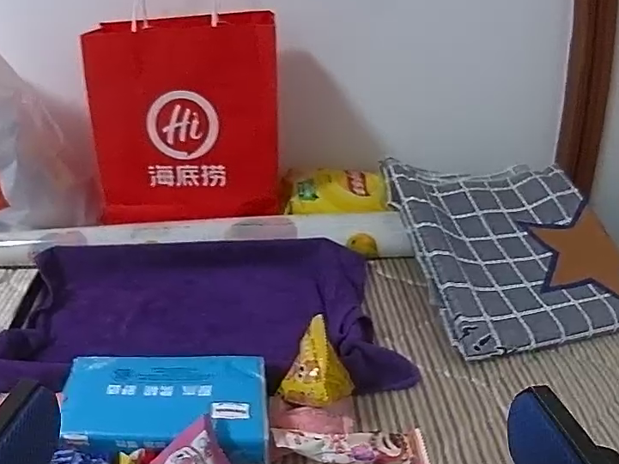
Does the white logo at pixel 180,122 appear somewhere other than right of the photo's centre?
A. yes
B. no
A.

Suppose a toss meant for the yellow packet at pixel 318,377 hit the white logo instead. Did it go wide to the left or right of the target, as seen by the camera?
A. right
B. left
B.

In top-left-origin pixel coordinates, is the y of the yellow packet at pixel 318,377 minus the y of the white logo positive or negative?
A. positive
B. negative
A.

